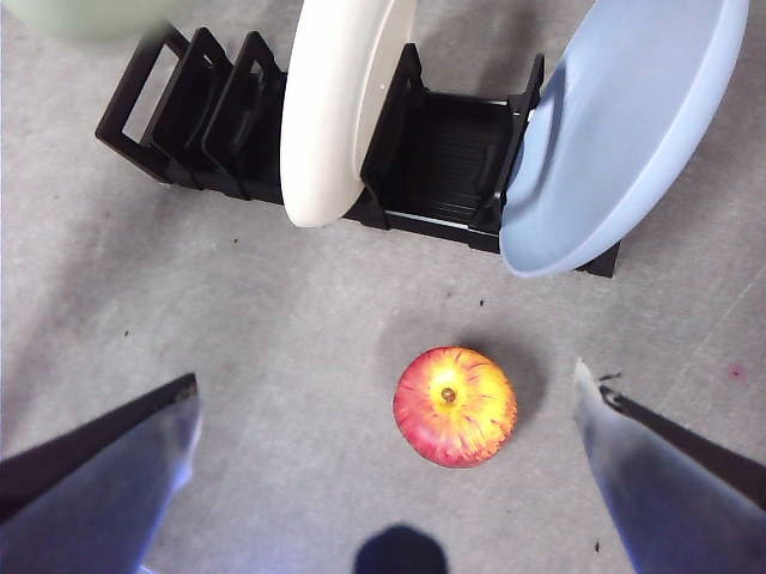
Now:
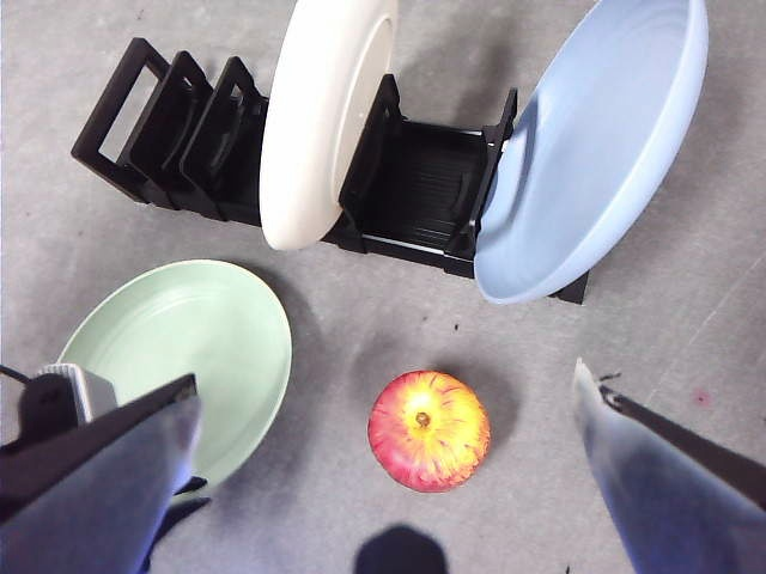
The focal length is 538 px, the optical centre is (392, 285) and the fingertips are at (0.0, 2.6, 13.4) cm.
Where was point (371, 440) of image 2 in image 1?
[397, 416]
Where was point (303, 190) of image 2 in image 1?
[324, 165]
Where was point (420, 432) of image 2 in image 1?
[446, 408]
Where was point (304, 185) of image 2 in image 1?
[325, 160]
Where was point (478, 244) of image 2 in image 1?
[503, 217]
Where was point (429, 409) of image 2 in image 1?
[454, 385]
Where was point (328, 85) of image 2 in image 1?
[348, 54]
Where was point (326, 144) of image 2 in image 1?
[346, 117]
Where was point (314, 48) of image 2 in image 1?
[333, 16]
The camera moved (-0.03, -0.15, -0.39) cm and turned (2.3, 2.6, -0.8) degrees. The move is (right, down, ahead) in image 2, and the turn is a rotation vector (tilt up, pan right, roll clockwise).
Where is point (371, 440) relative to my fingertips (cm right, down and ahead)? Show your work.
Match in image 1: (397, 416)
Lens distortion: small
Corrected for the turn = (397, 416) rotated by (-2.3, -2.6, 0.8) degrees = (370, 439)
Disparity in x = 370 − 371 = -1 px, too small to triangulate
Depth ≈ 31.8 cm
Right of the camera = (x − centre x) × depth / focal length = (371 − 392) × 31.8 / 538 = -1.2 cm
Down from the camera = (y − centre y) × depth / focal length = (440 − 285) × 31.8 / 538 = 9.2 cm
Offset = (right, down, depth) − fingertips = (-1.2, 9.2, 31.8) − (0.0, 2.6, 13.4) = (-1.2, 6.6, 18.4) cm
Would closing now pinch that exact spot? no
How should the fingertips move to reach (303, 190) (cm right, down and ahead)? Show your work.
Match in image 1: (324, 165)
Lens distortion: small
Corrected for the turn = (324, 165) rotated by (-2.3, -2.6, 0.8) degrees = (301, 186)
Disparity in y = 186 − 190 = -4 px, too small to triangulate
Depth ≈ 29.3 cm
Right of the camera = (x − centre x) × depth / focal length = (303 − 392) × 29.3 / 538 = -4.8 cm
Down from the camera = (y − centre y) × depth / focal length = (190 − 285) × 29.3 / 538 = -5.2 cm
Offset = (right, down, depth) − fingertips = (-4.8, -5.2, 29.3) − (0.0, 2.6, 13.4) = (-4.8, -7.8, 15.9) cm
Would closing now pinch that exact spot? no
